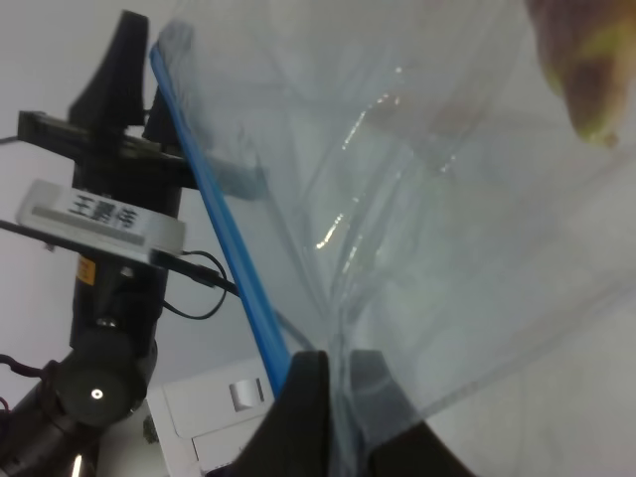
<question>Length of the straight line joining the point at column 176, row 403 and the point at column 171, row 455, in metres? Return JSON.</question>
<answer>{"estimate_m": 0.16}</answer>
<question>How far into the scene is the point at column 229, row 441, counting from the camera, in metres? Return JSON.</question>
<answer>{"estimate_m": 1.44}</answer>
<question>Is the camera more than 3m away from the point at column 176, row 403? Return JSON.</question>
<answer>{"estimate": false}</answer>
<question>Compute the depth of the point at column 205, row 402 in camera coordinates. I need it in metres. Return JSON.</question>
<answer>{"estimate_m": 1.36}</answer>
